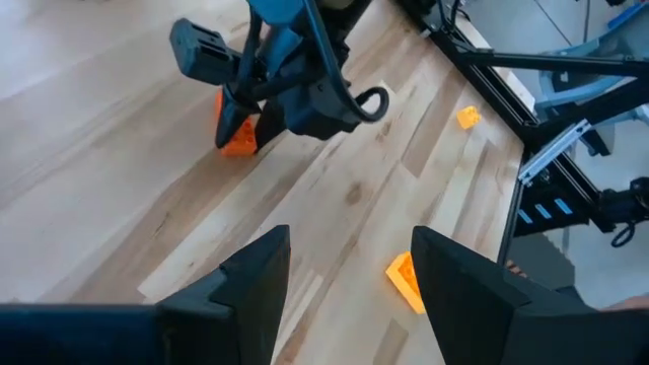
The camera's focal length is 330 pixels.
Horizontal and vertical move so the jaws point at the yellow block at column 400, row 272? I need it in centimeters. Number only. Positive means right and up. [+7.4, -16.9]
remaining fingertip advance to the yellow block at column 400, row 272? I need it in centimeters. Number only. 22.8
